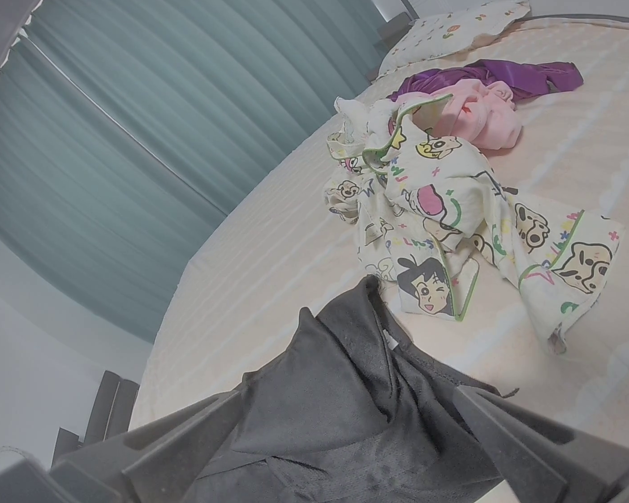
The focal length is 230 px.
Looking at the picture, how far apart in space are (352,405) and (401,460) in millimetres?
49

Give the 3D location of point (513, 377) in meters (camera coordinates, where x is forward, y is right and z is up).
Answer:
(0.099, 0.121, -0.075)

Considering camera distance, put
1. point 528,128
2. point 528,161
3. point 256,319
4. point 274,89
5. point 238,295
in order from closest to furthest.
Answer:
point 528,161, point 528,128, point 256,319, point 238,295, point 274,89

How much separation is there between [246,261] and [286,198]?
222mm

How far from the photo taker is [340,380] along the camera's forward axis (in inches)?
6.33

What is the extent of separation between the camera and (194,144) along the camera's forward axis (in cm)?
136.6

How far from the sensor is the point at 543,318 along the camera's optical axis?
8.6 cm

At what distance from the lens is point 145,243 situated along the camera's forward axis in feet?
5.283

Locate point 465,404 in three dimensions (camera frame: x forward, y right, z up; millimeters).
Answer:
(65, 57, -58)

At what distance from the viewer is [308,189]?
571mm

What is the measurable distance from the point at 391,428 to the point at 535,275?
0.430 feet

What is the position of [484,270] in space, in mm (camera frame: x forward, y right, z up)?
(159, 137, -13)

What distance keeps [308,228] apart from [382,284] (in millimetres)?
233

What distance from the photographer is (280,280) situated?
1.248 ft

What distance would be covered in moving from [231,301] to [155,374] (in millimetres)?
456

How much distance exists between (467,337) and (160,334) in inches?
44.03

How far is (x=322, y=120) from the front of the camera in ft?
4.732

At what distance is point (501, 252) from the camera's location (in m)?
0.127

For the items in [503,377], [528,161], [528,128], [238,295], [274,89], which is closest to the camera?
[503,377]

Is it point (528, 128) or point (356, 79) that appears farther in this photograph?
point (356, 79)

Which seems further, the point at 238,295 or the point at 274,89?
the point at 274,89

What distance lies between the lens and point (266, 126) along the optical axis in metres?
1.403

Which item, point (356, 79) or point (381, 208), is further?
point (356, 79)
